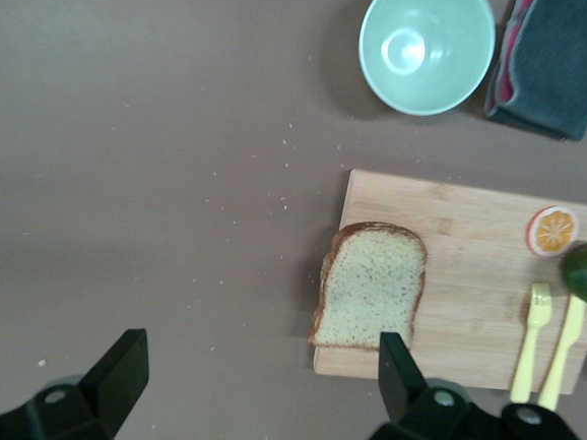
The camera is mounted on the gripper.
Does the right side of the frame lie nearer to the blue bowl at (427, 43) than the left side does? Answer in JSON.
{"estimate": "yes"}
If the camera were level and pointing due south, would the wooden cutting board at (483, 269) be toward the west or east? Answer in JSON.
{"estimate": "west"}
